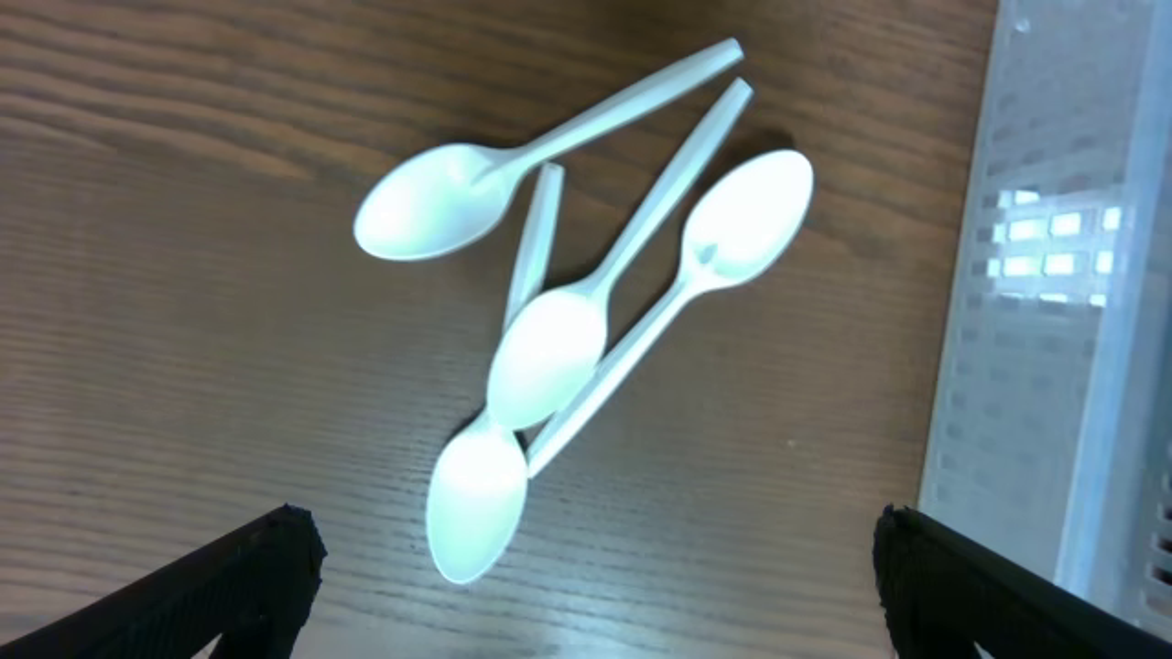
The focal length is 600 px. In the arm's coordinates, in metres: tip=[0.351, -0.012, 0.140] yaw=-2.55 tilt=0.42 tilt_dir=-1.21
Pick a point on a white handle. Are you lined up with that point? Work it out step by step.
White handle: pixel (568, 421)
Going straight down, the gripper lands at: (550, 401)
Error right in the image ≈ 0.008 m
Error up in the image ≈ -0.010 m
Image right, in the arm's axes = (cos(yaw), sin(yaw)) = (cos(-2.55), sin(-2.55)) = (-0.830, -0.558)
Image up, in the arm's axes = (-sin(yaw), cos(yaw)) = (0.558, -0.830)
Move = error right × image right + error up × image up = 0.008 × (-0.830, -0.558) + (-0.010) × (0.558, -0.830) = (-0.012, 0.004) m
New position = tip + move = (0.351, -0.012) + (-0.012, 0.004) = (0.339, -0.008) m
Length of the move = √((-0.012)² + 0.004²) = 0.013 m
Lined up (within 0.02 m)? 0.013 < 0.02, so yes
